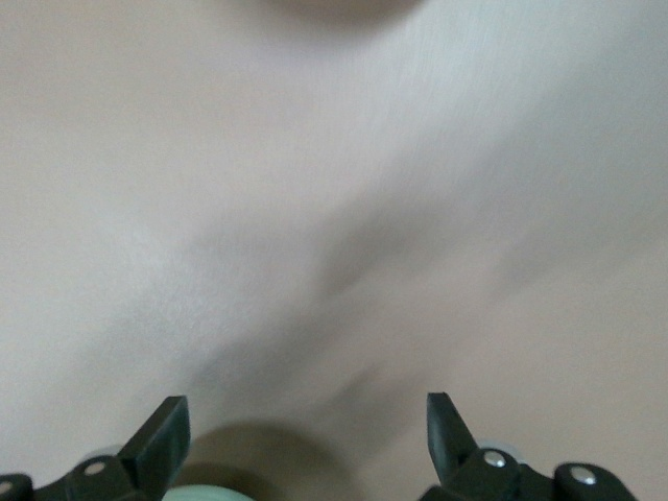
- Estimate the camera's range to pixel (88,379). (Unit: inches) Number only.
= 9.7
- please estimate depth for pixel (1,144)
(Unit: inches) Number only.
= 8.6
- Please tell me the depth of pixel (509,475) as seen from the camera. (Unit: inches) Number only.
= 3.8
- What's the length of the vector from pixel (378,386) to pixel (257,196) in inches? Number only.
= 5.0
- What distance is pixel (361,235) from the camera at in inches? Number only.
= 8.5
- Depth to pixel (257,196), please. (Unit: inches) Number only.
= 8.5
- What's the camera's distance to pixel (378,386) in inches? Number only.
= 9.2
